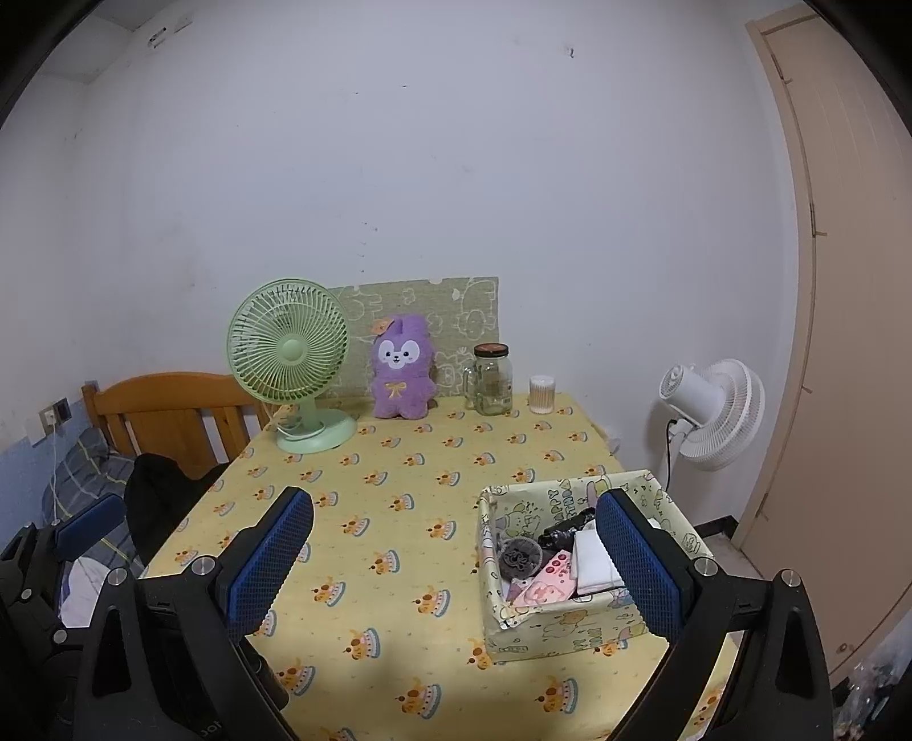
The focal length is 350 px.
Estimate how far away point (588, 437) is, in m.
0.627
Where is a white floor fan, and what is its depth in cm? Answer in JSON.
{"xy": [713, 411], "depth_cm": 66.7}
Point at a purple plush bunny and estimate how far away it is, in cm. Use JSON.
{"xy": [402, 371], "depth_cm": 72.4}
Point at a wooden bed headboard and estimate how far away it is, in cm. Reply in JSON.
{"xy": [171, 411], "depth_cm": 81.8}
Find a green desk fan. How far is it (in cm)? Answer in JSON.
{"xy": [294, 365], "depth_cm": 53.0}
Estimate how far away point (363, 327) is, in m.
0.795
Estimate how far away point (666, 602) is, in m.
0.060
